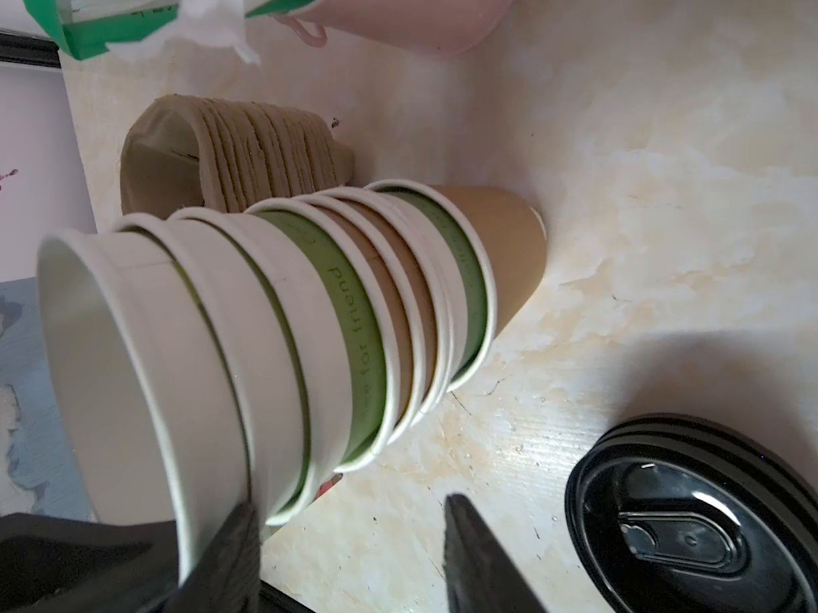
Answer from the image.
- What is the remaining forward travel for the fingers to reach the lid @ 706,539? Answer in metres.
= 0.058
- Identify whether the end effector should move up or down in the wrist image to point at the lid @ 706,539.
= down
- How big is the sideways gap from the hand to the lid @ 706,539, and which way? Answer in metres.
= 0.146 right
